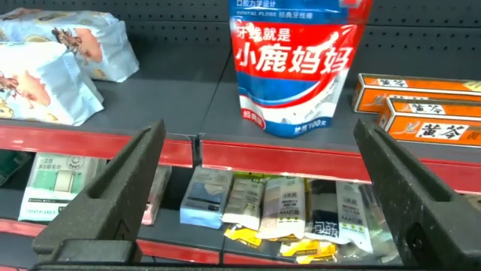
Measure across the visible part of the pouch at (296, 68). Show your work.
Physical span ≈ 13.6 cm
Opposite edges: (235, 68), (349, 68)
Span in pixels = 349 − 235 = 114 px
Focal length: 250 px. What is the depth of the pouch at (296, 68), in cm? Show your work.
Distance from the camera = focal length × physical span / span in pixels = 250 × 13.6 / 114 = 29.8 cm
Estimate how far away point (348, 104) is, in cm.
38.3
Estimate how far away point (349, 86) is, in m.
0.419
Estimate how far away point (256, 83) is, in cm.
30.7
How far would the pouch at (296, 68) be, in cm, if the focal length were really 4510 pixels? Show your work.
Distance from the camera = focal length × physical span / span in pixels = 4510 × 13.6 / 114 = 538.0 cm
